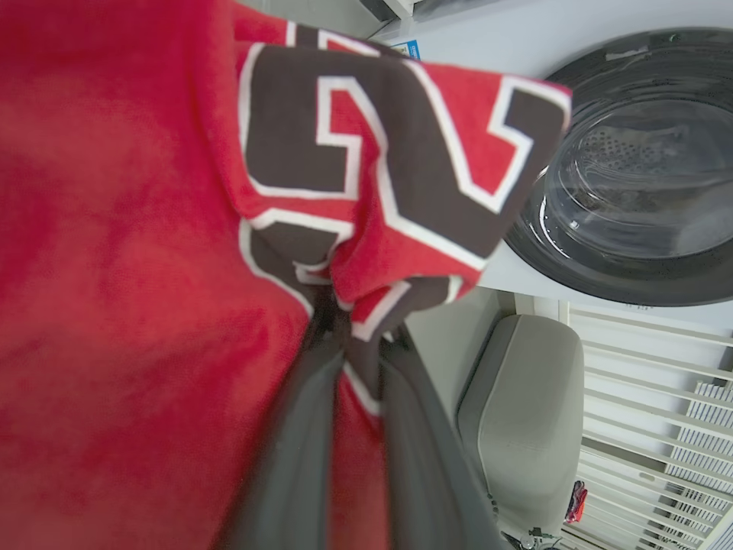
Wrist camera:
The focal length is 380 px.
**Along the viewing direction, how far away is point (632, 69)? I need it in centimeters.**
It's about 42.4 cm away.

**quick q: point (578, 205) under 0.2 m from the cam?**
No.

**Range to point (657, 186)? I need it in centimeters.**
49.1 cm, roughly.

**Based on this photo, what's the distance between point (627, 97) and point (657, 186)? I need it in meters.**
Roughly 0.127 m in a straight line.

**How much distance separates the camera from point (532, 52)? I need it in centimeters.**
It's 47.3 cm away.

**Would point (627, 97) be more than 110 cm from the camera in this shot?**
No.

